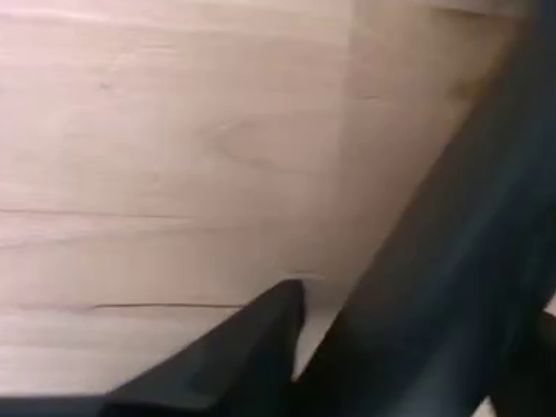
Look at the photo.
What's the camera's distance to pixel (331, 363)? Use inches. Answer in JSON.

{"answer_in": 3.2}

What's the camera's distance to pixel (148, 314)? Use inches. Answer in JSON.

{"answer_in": 3.8}

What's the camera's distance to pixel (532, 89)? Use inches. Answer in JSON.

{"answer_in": 2.5}

